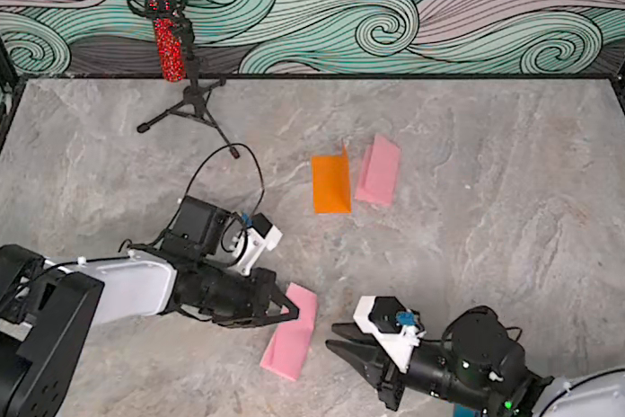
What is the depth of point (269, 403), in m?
0.853
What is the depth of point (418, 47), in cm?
123.7
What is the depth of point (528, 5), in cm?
115.7
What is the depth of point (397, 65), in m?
1.254
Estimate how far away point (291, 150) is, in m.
1.128
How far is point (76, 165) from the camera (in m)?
1.110
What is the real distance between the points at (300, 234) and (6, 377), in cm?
59.3
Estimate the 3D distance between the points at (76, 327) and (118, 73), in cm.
84.6
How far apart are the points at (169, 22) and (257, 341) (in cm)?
49.5
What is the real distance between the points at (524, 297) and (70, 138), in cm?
78.8
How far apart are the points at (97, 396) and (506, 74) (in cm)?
91.6
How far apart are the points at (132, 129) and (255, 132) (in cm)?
21.8
